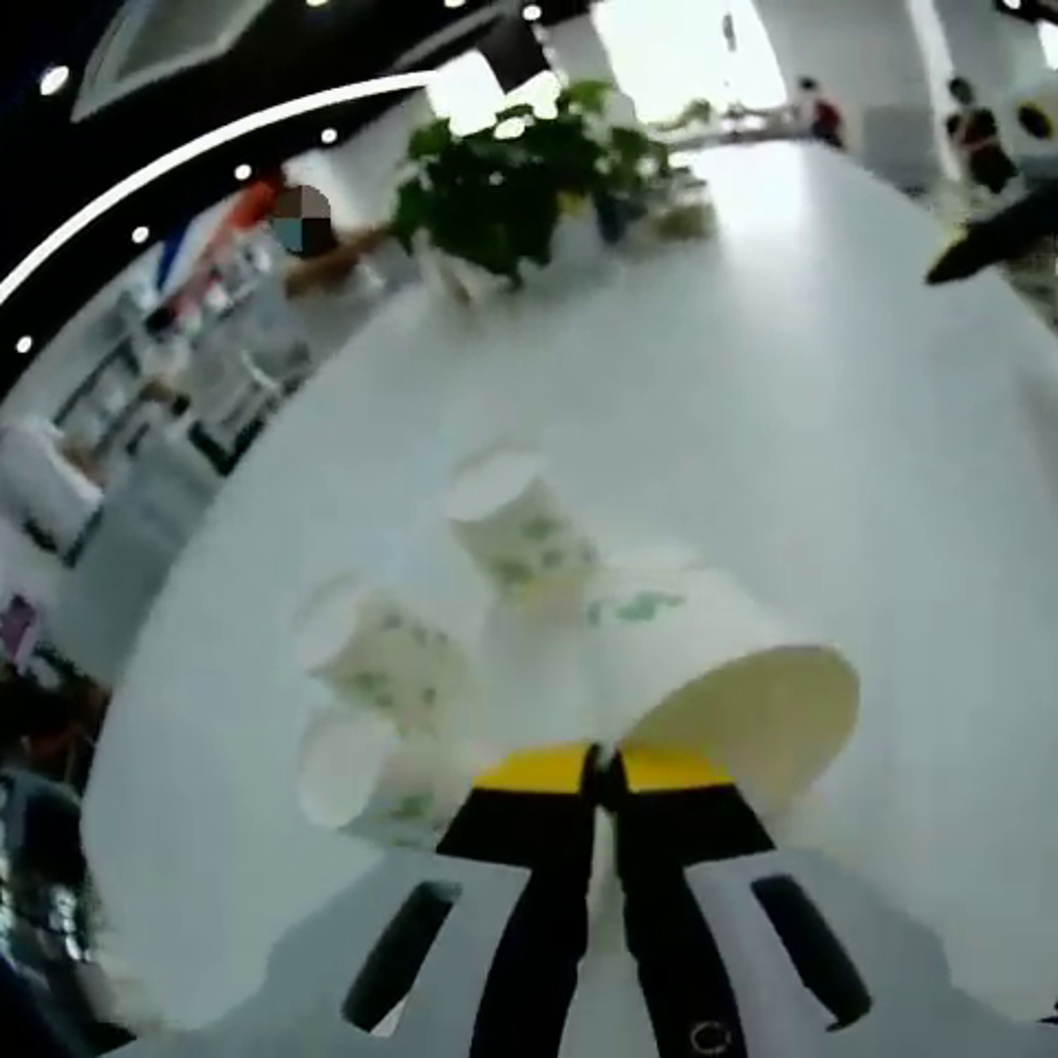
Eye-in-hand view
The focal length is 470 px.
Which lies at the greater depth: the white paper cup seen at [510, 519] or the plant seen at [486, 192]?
I'd go with the plant.
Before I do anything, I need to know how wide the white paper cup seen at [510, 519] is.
About 4.8 cm.
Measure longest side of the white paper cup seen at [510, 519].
I'd say 7.8 cm.
